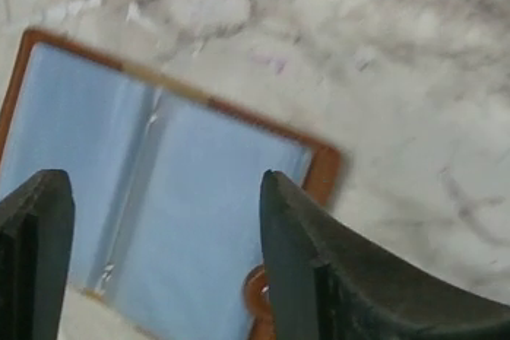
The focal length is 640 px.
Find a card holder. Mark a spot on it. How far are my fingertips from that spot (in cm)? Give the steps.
Where the fingertips would meet: at (164, 185), depth: about 14.9 cm
Card holder: at (162, 152), depth: about 26.1 cm
Forward = object depth - fingertip depth = 26.1 - 14.9 = 11.2 cm
Right of the fingertips: about -0.4 cm
Down from the fingertips: about 0.1 cm
Straight-line distance = sqrt(forward^2 + right^2 + down^2) = sqrt(11.2^2 + (-0.4)^2 + 0.1^2) = 11.2 cm
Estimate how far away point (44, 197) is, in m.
0.124
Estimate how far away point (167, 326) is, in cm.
26.0
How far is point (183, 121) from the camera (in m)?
0.259
